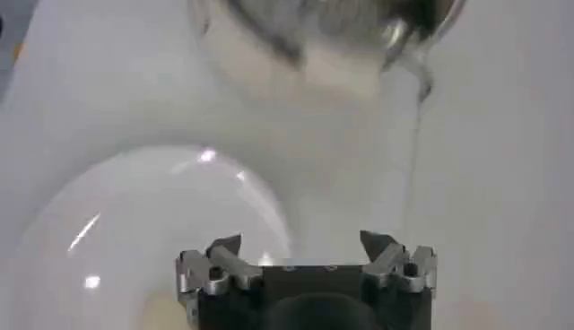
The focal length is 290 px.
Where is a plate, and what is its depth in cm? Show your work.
Position in the image: (135, 233)
Endpoints: (97, 165), (157, 289)
Span in pixels = √((157 − 97)² + (289 − 165)²) = 138 px
True span ≈ 16.4 cm
Distance from the camera = focal length × true span ÷ span in pixels = 290 × 16.4 ÷ 138 = 34.5 cm
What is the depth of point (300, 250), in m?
0.442
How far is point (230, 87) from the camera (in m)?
0.419
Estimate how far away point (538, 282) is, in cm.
51.1
